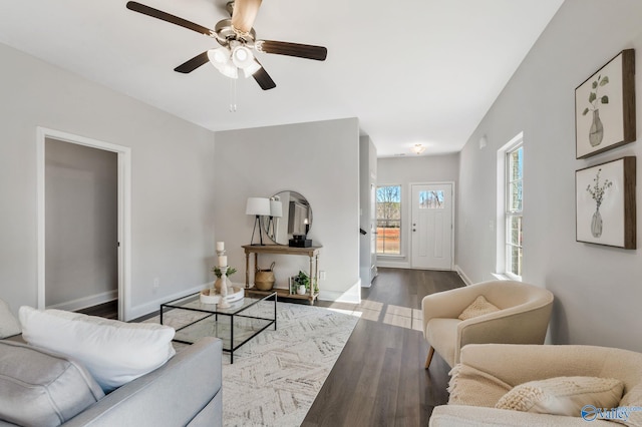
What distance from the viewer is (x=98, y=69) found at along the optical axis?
2.68 m

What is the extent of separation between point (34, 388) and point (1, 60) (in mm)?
2847

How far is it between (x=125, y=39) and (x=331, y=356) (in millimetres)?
3052

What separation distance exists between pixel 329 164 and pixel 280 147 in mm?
827

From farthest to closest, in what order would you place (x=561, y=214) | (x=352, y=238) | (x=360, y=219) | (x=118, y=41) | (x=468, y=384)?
(x=360, y=219)
(x=352, y=238)
(x=118, y=41)
(x=561, y=214)
(x=468, y=384)

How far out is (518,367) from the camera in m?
1.25

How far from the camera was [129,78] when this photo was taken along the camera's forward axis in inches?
112

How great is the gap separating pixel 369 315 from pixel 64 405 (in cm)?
307

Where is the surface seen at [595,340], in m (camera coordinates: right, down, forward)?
(1.39, 0.64, 1.45)

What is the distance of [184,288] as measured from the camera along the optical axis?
13.3ft

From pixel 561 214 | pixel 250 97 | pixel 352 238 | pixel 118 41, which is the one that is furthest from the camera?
pixel 352 238

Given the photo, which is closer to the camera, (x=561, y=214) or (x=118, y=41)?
(x=561, y=214)

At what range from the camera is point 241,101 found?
3.43 m

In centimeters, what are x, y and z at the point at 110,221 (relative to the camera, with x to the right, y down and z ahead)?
(-310, 11, 422)

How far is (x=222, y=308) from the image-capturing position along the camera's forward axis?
8.22ft

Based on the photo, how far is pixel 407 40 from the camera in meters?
2.18

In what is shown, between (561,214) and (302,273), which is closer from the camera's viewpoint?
(561,214)

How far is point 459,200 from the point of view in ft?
19.7

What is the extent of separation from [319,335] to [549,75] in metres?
2.86

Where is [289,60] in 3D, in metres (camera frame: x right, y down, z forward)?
(-0.27, -1.32, 2.47)

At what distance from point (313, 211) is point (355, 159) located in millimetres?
949

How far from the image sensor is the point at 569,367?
116 centimetres

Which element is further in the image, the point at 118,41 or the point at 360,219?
the point at 360,219
